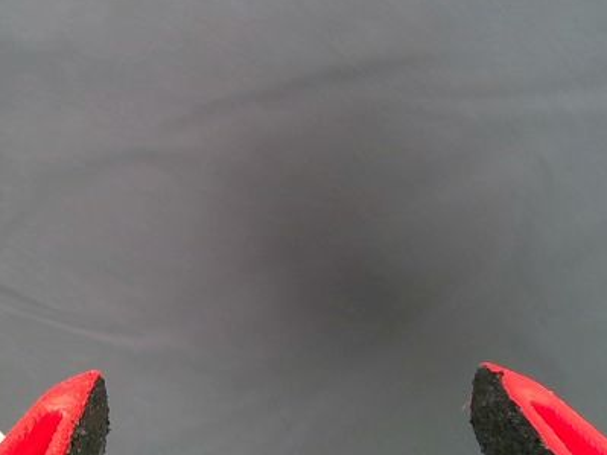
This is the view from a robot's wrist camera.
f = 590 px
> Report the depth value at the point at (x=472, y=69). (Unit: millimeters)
Somewhere near 229 mm.
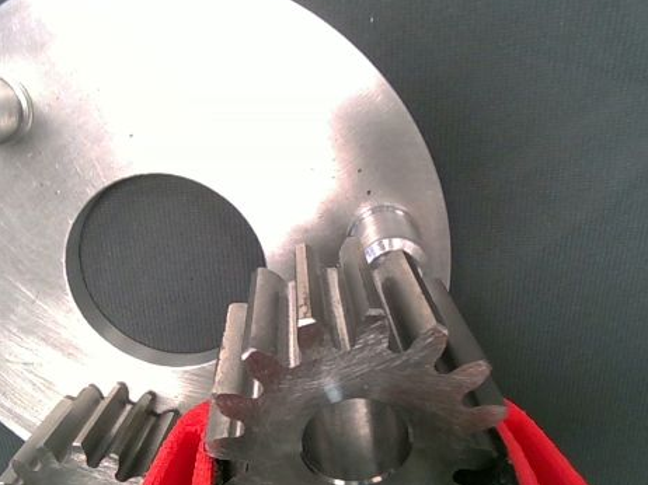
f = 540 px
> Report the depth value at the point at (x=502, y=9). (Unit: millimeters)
Somewhere near 118 mm.
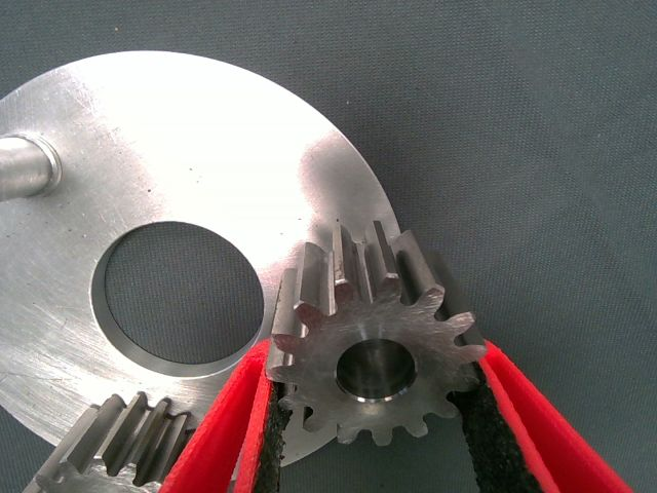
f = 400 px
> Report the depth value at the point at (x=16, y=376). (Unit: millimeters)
Somewhere near 119 mm.
